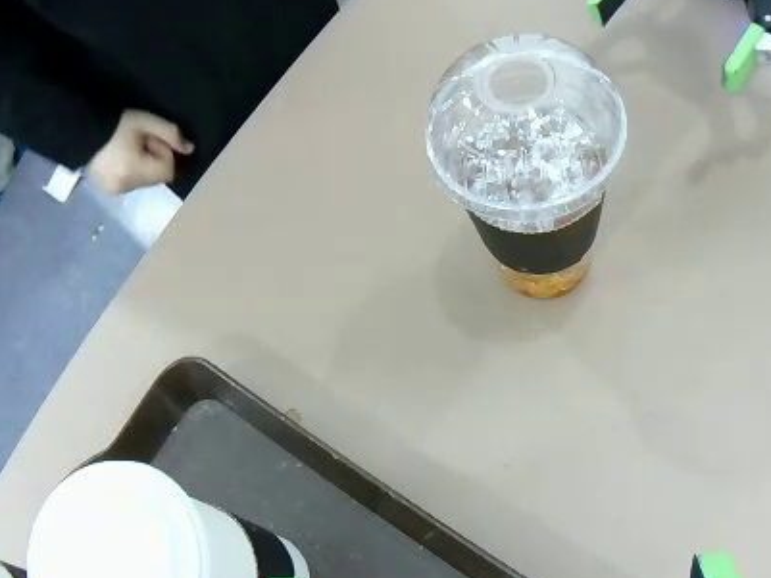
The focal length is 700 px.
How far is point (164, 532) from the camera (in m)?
0.26
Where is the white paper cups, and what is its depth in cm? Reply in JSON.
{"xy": [137, 561], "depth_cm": 25.6}
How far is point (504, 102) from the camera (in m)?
0.28
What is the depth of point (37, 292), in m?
1.68
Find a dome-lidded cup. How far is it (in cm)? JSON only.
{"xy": [529, 150], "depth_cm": 28.0}
